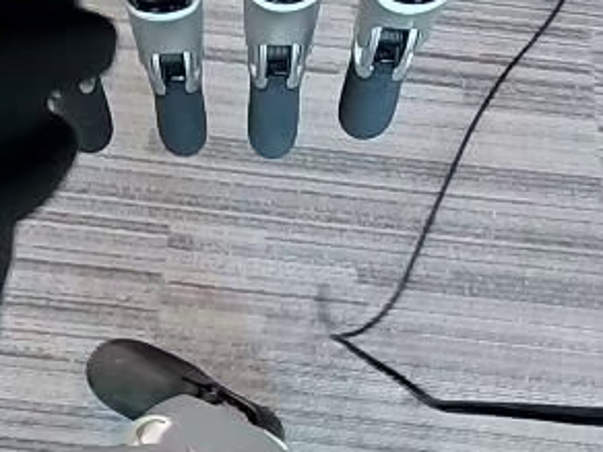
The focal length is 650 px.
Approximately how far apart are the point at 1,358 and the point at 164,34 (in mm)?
469

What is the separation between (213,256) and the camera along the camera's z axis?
1.934 feet

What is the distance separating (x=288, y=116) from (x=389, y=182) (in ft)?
1.551

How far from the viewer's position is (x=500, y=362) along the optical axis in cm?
60.6

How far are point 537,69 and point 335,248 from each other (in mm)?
299

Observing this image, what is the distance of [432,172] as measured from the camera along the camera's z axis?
2.180 ft

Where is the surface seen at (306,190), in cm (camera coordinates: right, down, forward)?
(0.4, -3.3, 63.2)

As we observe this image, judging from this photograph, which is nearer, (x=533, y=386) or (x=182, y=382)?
(x=182, y=382)

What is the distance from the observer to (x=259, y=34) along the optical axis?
159mm

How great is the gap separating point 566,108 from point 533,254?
167mm

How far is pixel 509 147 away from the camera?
0.690 metres

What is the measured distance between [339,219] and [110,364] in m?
0.252

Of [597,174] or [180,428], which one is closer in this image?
[180,428]

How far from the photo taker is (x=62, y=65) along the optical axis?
5.8cm

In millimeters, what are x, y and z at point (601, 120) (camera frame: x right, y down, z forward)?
(300, -103, 722)

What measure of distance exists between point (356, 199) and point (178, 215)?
17.0cm

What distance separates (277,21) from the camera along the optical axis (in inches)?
6.00

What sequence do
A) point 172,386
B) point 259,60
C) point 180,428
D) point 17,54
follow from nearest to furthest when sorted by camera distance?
1. point 17,54
2. point 259,60
3. point 180,428
4. point 172,386

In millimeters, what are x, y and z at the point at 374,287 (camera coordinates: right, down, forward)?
(66, 58, 607)

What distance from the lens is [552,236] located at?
0.665m

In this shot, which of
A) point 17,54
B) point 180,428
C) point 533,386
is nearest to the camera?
point 17,54

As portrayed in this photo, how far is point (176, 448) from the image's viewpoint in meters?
0.281
